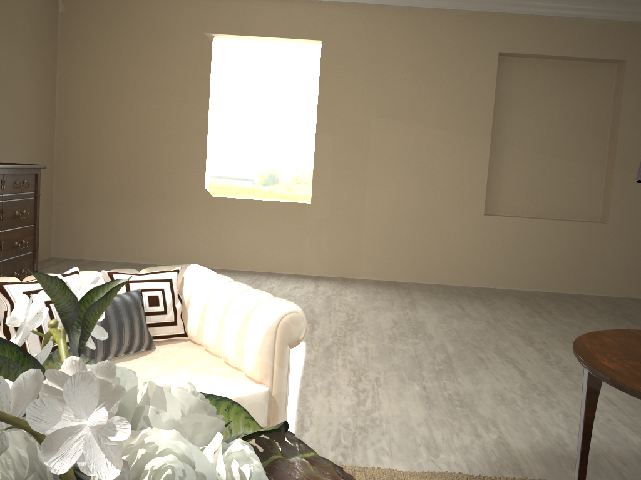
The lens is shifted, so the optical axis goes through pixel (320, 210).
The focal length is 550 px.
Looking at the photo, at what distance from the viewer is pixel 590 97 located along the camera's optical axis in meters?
4.66

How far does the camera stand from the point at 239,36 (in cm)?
457

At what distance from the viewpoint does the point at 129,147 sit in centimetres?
462

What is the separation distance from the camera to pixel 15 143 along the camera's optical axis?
405 centimetres

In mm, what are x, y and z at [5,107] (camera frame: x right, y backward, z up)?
(-2213, -3892, 725)

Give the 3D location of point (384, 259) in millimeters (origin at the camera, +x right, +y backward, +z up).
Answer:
(533, -4650, -415)

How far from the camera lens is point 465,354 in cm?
287

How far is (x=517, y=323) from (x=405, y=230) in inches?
52.2

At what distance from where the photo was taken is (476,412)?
217 centimetres

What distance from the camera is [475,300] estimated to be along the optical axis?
413cm

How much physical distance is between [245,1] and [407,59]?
1.40 metres

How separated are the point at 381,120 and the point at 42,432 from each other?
4369 mm

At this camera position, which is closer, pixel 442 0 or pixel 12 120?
pixel 12 120

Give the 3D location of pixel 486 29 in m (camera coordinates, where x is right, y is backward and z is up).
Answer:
(1.35, -4.49, 1.47)

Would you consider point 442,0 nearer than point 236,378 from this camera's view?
No

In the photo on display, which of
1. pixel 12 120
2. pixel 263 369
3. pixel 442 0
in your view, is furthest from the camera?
pixel 442 0

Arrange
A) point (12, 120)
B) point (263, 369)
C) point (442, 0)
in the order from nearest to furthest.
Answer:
point (263, 369) → point (12, 120) → point (442, 0)

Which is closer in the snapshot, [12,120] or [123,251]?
[12,120]

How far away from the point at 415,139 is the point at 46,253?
3.21 metres

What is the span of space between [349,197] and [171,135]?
61.7 inches

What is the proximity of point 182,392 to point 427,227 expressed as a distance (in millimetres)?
4231

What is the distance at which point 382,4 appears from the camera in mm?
4460

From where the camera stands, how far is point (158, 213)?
466 centimetres
